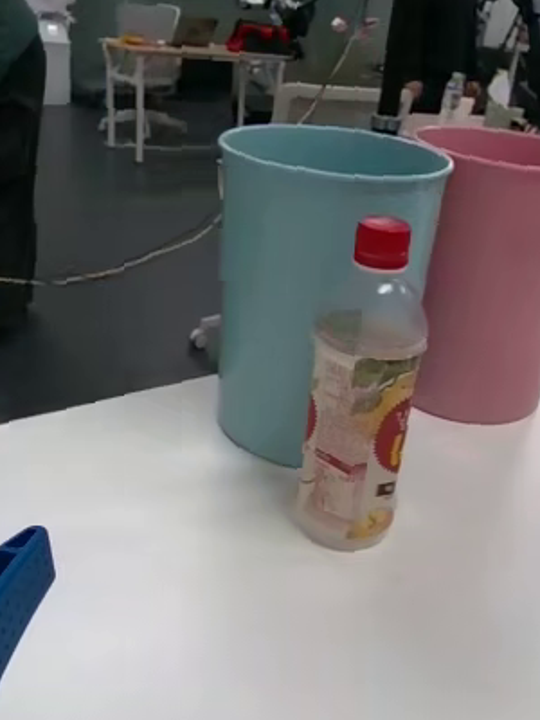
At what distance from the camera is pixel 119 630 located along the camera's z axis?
1.271 feet

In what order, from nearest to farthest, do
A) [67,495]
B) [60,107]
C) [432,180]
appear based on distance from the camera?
[432,180] < [67,495] < [60,107]

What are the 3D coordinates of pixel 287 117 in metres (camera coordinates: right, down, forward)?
(0.049, -0.688, 1.990)

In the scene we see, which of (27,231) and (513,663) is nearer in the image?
(513,663)

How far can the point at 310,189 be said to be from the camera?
1.398ft

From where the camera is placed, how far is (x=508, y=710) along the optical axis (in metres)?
0.35

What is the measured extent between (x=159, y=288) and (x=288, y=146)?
2.45 m

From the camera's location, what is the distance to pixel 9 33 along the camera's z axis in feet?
6.39

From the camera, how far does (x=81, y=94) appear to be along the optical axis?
6.58 meters

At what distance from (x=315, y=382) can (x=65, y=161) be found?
4.97 m

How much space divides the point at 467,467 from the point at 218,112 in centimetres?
658.9

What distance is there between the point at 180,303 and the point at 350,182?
2450mm

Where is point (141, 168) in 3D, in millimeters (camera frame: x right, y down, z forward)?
(-873, -1312, 4865)

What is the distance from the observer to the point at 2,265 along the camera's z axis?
2.28 m

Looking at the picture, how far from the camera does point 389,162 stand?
54.8 centimetres

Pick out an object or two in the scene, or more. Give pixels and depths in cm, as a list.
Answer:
- pink bin [504, 269]: 52.7 cm
- light blue bin [314, 283]: 45.4 cm
- bottle [362, 393]: 40.0 cm

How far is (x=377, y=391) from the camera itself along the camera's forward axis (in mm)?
400

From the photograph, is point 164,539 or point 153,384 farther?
point 153,384
